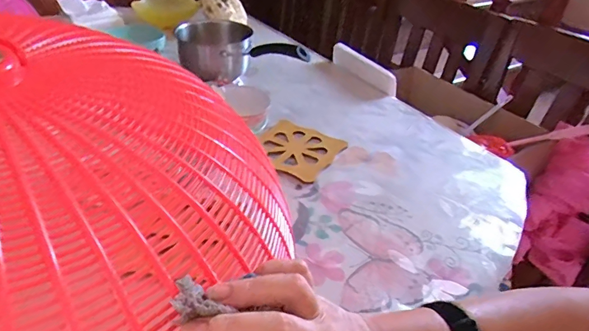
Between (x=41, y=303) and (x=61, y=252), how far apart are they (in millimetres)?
26

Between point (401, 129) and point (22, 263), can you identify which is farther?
point (401, 129)

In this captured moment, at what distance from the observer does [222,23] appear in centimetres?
93.0

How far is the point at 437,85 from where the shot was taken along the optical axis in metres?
1.215

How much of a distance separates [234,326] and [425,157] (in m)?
0.555

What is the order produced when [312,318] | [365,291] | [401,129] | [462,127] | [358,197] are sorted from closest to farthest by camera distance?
1. [312,318]
2. [365,291]
3. [358,197]
4. [401,129]
5. [462,127]

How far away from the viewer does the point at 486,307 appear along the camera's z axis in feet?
1.226

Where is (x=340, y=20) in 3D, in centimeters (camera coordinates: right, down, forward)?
(18.5, -59.0, 168.1)

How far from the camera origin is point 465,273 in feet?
1.670

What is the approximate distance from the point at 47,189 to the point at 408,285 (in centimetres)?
39.7

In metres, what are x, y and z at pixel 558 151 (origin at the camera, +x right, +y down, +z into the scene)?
(0.621, -0.034, 0.973)

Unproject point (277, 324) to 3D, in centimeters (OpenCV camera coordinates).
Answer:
(-0.9, 9.0, 23.4)

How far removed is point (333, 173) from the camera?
0.655 metres

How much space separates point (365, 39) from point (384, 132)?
880 mm

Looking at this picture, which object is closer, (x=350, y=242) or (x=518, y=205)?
(x=350, y=242)

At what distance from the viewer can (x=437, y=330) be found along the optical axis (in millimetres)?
324

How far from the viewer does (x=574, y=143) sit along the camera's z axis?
95.6 cm

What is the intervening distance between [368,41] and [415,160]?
3.161ft

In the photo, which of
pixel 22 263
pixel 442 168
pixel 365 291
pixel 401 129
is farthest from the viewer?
pixel 401 129

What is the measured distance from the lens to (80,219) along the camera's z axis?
0.230 meters

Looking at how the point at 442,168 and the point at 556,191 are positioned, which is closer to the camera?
the point at 442,168

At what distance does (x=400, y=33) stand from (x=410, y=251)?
101.9 centimetres

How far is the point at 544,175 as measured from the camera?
0.991 metres
